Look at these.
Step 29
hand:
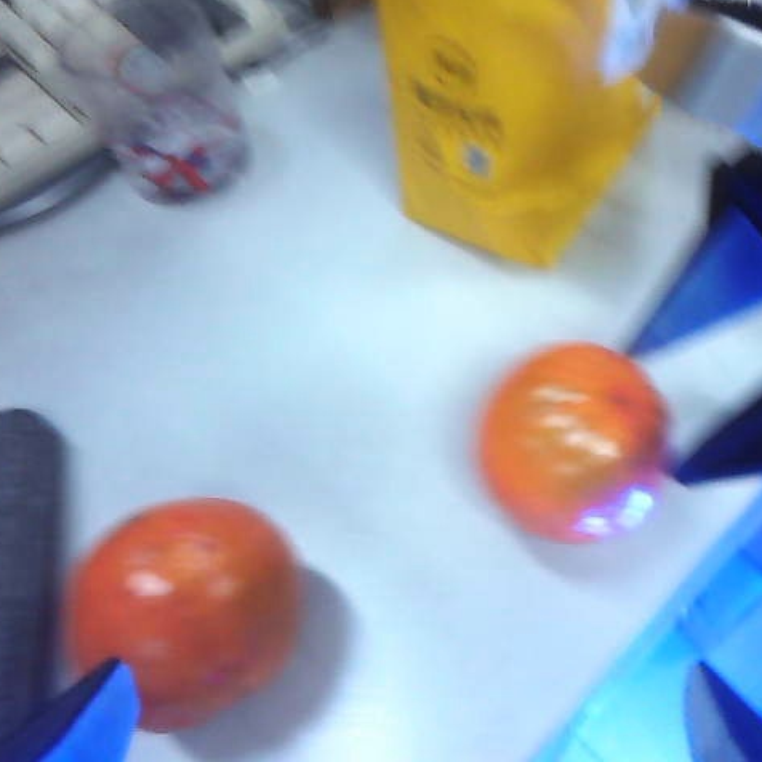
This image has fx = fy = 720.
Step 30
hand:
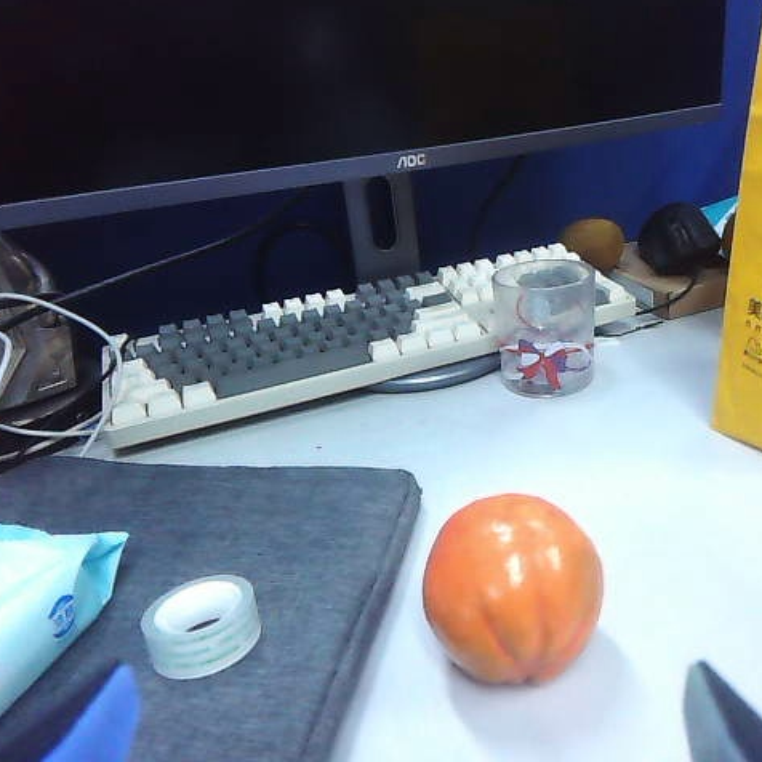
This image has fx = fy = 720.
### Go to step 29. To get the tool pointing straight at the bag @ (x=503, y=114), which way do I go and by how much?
Move the gripper 18mm to the right and 28mm up.

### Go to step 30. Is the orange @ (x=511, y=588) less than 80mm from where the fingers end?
no

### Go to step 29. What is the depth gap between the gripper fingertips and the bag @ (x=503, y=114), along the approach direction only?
The bag @ (x=503, y=114) is 262mm ahead.

